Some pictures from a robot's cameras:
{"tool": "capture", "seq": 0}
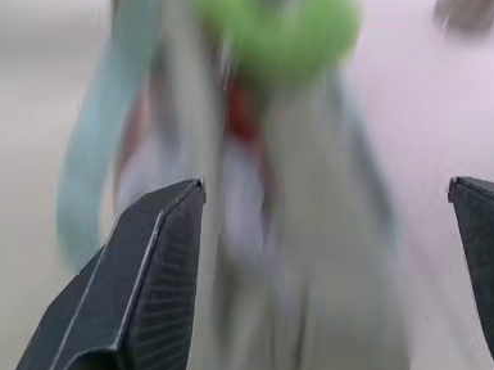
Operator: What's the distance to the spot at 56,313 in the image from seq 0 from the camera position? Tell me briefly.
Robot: Roughly 0.064 meters.
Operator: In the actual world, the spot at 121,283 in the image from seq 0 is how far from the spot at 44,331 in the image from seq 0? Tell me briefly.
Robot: Approximately 0.010 meters.
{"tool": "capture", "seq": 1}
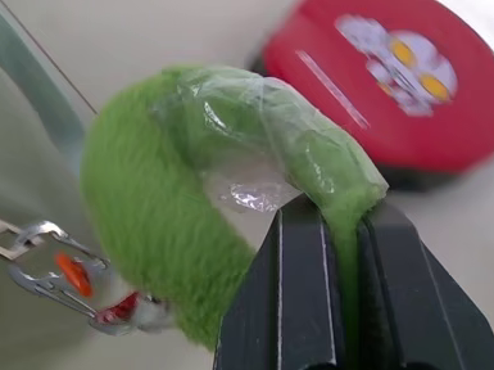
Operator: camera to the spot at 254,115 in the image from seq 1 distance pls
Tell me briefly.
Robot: Roughly 0.103 meters.
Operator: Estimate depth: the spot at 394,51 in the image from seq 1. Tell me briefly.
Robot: The depth is 0.370 meters.
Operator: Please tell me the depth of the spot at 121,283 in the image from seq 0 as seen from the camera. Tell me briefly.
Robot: Somewhere near 0.066 meters.
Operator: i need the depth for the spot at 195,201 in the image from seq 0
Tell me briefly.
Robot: Its depth is about 0.096 meters.
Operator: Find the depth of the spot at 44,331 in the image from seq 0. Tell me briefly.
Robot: That's 0.062 meters.
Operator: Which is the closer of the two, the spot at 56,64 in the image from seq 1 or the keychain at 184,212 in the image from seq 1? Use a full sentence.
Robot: The keychain at 184,212 in the image from seq 1 is the nearer one.
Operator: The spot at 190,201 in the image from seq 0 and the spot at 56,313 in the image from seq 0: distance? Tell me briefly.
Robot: roughly 0.033 meters
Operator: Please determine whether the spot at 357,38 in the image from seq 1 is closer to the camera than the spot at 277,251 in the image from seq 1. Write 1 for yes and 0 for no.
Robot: 0
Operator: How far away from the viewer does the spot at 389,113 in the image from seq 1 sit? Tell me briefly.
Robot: Depth: 0.340 meters.
